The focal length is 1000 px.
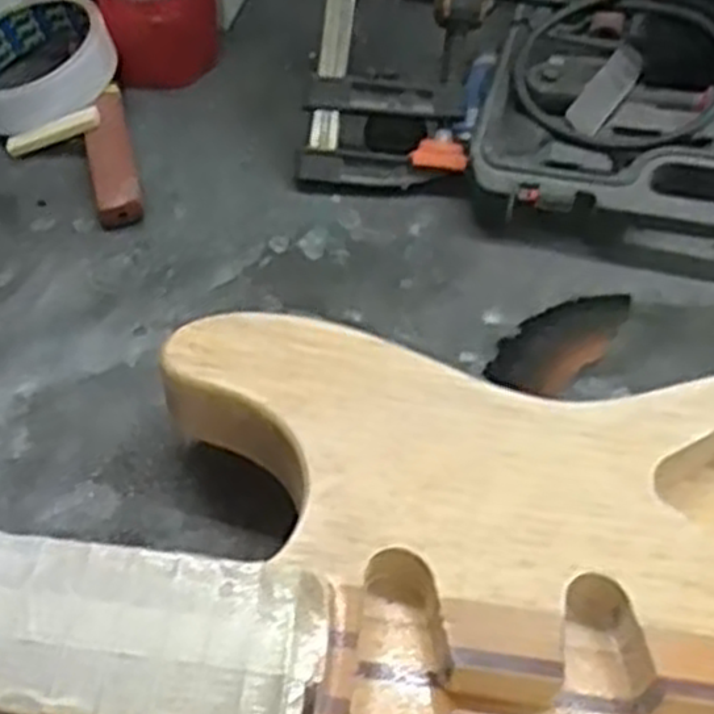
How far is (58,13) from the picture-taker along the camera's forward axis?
1.846ft

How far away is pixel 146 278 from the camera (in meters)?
0.466

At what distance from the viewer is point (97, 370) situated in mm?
431

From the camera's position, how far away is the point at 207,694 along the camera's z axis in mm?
270

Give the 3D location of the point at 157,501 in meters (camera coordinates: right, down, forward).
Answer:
(-0.080, 0.058, 0.385)

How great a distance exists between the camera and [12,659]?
0.271 meters

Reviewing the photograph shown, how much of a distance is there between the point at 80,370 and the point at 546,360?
0.202 meters

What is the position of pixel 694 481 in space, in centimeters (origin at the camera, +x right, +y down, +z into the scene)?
(12.1, 4.7, 37.4)

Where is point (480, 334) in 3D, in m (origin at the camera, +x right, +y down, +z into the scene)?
(0.052, -0.009, 0.445)

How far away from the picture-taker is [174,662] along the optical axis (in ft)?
0.902

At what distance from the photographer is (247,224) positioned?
0.489m

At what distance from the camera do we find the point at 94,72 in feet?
1.702

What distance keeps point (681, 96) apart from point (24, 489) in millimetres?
369

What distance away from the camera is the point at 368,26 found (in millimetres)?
590

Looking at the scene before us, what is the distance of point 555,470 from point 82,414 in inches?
7.78
